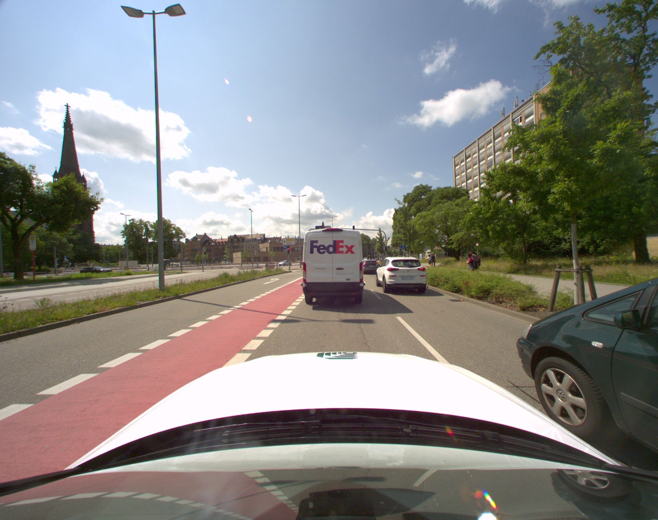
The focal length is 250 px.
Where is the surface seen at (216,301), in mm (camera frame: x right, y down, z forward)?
(-4414, 1584, 9277)

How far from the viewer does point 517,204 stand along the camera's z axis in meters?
6.53

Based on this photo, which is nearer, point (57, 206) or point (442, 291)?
point (442, 291)

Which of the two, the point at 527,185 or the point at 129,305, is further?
the point at 129,305

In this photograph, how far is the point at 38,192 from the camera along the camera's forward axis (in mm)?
21293

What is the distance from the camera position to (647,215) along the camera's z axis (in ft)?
39.3

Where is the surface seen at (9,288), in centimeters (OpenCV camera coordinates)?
(-2099, 190, 1595)

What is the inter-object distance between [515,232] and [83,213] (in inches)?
1448

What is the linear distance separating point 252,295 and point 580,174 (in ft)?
36.3

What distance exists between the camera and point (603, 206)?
1292 centimetres

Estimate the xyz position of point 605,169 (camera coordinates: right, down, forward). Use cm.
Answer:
(584, -188, 529)

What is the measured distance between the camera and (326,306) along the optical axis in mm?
7966

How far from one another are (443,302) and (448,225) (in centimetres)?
2460

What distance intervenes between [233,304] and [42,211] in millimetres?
25635

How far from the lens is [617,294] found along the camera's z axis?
1.81 metres

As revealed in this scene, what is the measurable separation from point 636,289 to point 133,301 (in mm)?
10976

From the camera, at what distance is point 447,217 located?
31.5 metres

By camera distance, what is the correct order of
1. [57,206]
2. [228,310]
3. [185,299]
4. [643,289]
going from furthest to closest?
1. [57,206]
2. [185,299]
3. [228,310]
4. [643,289]

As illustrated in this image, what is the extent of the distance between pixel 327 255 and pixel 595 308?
20.6 ft

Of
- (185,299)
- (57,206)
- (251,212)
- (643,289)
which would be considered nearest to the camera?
(643,289)

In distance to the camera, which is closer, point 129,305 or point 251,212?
point 129,305

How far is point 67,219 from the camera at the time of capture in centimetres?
2383

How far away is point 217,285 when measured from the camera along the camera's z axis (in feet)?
44.3
